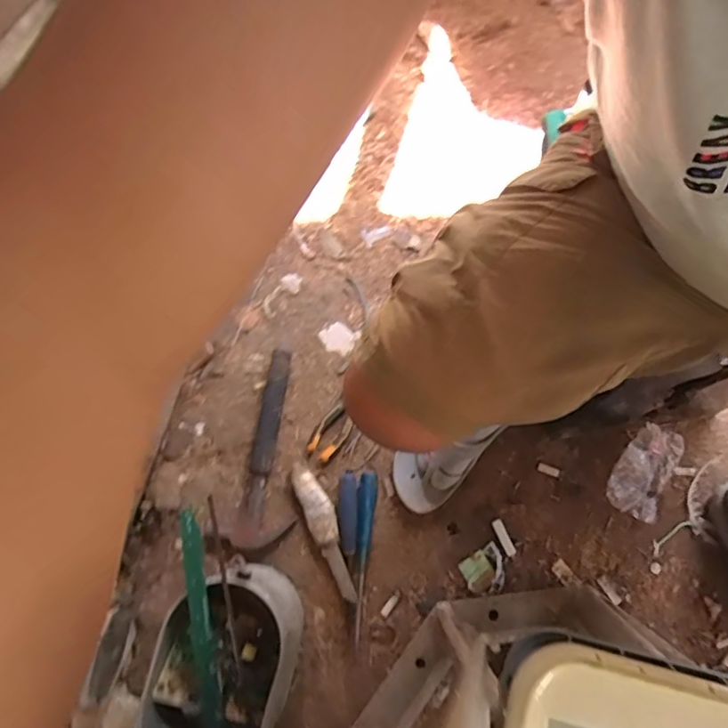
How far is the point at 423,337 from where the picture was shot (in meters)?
0.365

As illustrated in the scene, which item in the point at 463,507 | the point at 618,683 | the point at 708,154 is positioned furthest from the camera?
the point at 463,507

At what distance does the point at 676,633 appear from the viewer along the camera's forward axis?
722 mm

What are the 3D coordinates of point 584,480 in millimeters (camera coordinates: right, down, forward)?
(329, 173, 784)

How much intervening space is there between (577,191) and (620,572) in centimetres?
59.0

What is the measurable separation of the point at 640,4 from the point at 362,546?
71.5 centimetres

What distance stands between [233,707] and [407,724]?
22.9 centimetres

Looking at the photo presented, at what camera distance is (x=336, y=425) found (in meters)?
0.835

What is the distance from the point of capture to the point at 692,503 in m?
0.767

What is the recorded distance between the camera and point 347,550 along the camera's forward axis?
2.535 feet

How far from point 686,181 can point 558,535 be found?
63.5 centimetres

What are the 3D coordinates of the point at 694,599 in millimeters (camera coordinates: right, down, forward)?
(460, 327, 730)

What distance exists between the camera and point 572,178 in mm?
404

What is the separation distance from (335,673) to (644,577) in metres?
0.461

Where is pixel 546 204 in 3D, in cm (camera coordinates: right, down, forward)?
(14.0, -12.2, 40.2)

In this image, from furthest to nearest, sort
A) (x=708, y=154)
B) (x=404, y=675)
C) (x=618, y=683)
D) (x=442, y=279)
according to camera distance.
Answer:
1. (x=404, y=675)
2. (x=442, y=279)
3. (x=618, y=683)
4. (x=708, y=154)

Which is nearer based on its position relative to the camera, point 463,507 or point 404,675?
point 404,675

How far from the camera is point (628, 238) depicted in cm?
39.2

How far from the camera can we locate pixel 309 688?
74.2cm

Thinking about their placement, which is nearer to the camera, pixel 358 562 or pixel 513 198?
pixel 513 198

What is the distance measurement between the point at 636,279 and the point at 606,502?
1.599ft

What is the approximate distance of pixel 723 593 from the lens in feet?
2.382

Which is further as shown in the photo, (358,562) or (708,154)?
(358,562)
